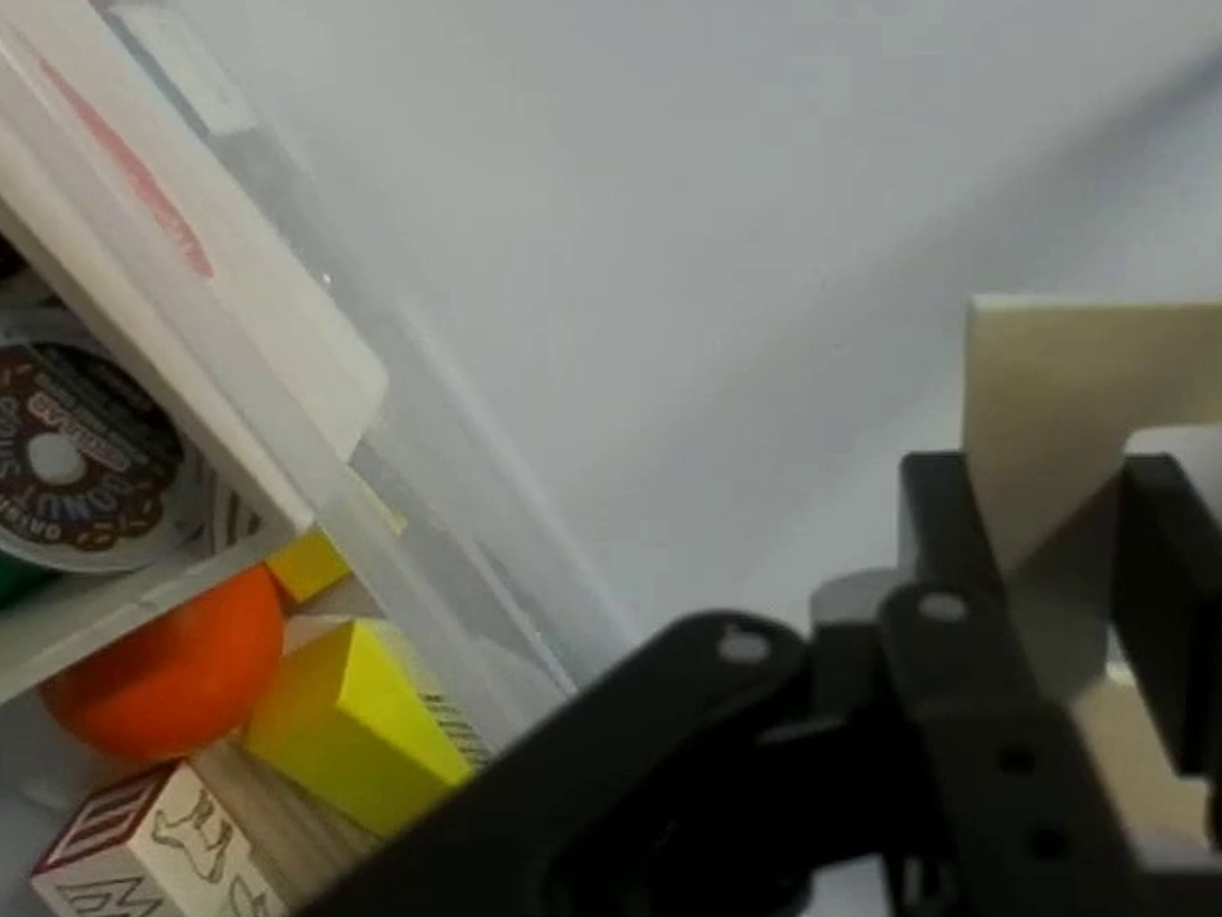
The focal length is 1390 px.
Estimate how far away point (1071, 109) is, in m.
0.296
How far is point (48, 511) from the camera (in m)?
0.239
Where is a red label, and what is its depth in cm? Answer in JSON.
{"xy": [86, 114], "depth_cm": 23.0}
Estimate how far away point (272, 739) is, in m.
0.322
